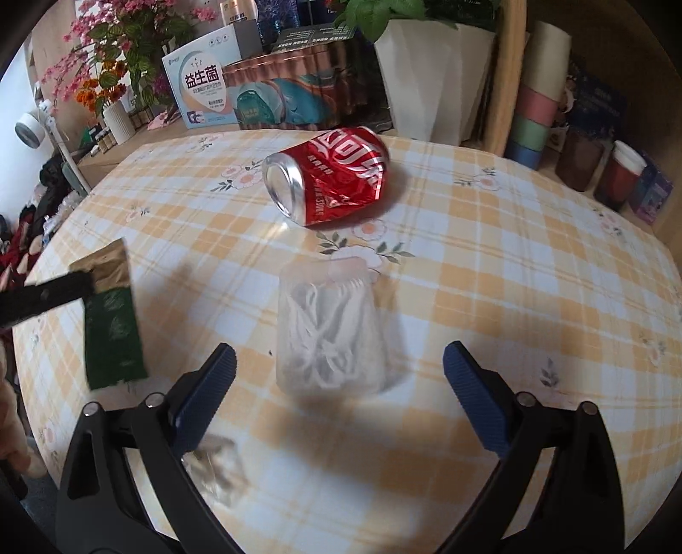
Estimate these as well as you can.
The image puts the surface at (309,219) at a depth of 0.189 meters.
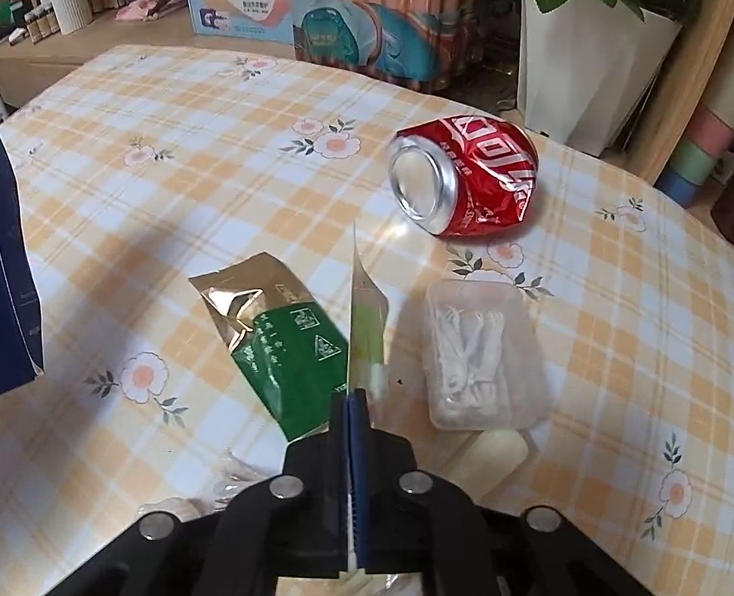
The image puts the surface at (611,134) at a depth of 0.364 meters.
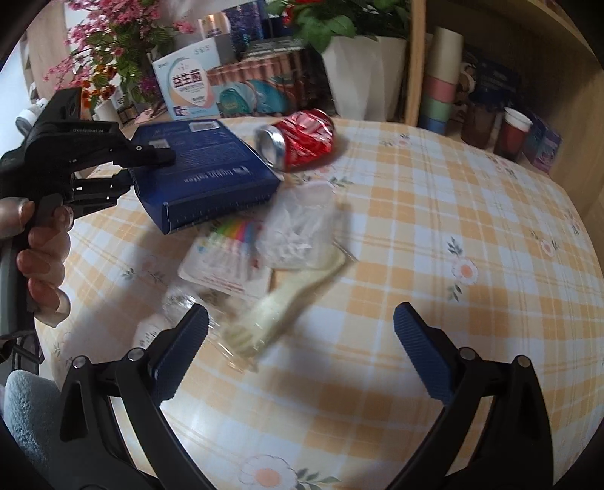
The image puts the surface at (138,322) at a depth of 0.169 meters.
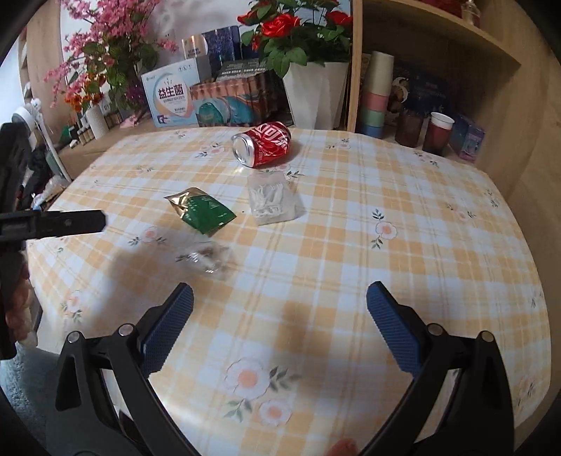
The image puts the surface at (439,100) at a depth of 0.488 meters.
